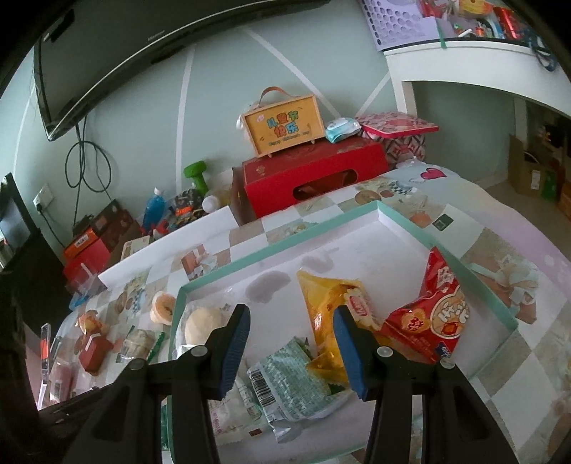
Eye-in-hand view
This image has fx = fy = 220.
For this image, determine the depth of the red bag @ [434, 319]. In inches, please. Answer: The red bag @ [434, 319] sits about 4.4 inches away.
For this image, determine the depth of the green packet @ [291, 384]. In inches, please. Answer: The green packet @ [291, 384] sits about 5.3 inches away.
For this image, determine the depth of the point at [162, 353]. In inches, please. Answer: The point at [162, 353] sits about 8.8 inches away.
